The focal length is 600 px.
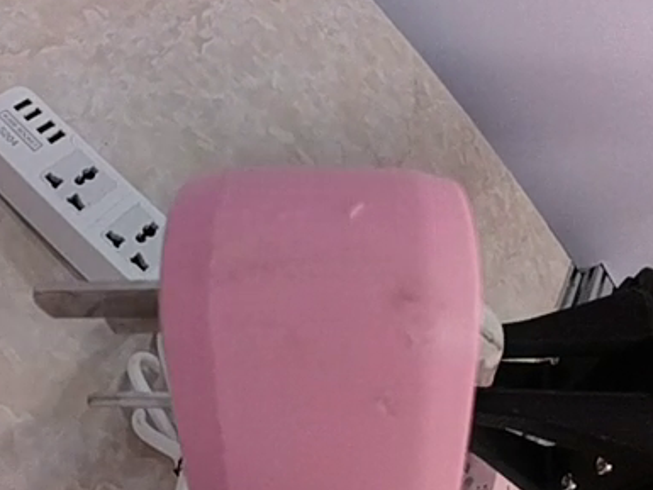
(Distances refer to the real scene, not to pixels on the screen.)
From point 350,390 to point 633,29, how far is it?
744 mm

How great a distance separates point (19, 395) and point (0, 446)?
30 millimetres

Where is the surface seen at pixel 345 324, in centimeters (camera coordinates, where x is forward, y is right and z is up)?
(5.4, 0.2, -0.7)

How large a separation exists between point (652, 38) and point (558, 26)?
0.120 metres

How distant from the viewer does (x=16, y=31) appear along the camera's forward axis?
37.4cm

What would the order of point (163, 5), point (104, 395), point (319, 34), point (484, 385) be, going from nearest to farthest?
point (484, 385) → point (104, 395) → point (163, 5) → point (319, 34)

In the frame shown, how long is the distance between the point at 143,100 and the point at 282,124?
0.421 ft

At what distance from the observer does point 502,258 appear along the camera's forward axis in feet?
2.100

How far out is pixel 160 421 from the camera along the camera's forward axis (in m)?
0.315

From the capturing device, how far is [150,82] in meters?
0.433

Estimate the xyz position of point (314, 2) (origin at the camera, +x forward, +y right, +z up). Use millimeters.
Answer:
(631, -12, 269)

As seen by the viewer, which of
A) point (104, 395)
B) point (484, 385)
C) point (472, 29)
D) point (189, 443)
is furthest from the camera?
point (472, 29)

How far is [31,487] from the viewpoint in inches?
10.40

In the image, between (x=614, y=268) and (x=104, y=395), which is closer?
(x=104, y=395)

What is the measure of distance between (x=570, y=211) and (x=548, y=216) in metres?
0.034

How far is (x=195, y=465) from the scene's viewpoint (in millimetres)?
59

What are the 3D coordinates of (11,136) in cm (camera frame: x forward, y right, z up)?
(30.7, -17.9, 6.4)

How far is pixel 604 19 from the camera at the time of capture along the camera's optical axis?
2.139 ft

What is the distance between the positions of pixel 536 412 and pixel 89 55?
0.391 m

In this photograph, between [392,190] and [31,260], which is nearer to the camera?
[392,190]

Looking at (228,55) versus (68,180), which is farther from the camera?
(228,55)

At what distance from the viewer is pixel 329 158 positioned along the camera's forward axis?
0.525 m

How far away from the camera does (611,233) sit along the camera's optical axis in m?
0.768
